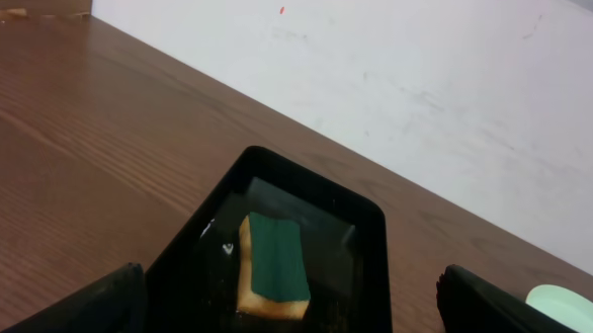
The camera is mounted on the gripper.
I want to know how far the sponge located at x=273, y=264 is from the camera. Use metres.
approx. 0.269 m
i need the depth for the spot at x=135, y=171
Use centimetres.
approx. 34.1 cm
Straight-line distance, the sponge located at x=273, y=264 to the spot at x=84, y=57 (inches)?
approx. 17.5 in
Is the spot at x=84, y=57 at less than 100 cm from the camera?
yes
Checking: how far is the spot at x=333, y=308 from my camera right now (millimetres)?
approx. 305 mm
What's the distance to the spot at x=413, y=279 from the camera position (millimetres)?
approx. 388 mm
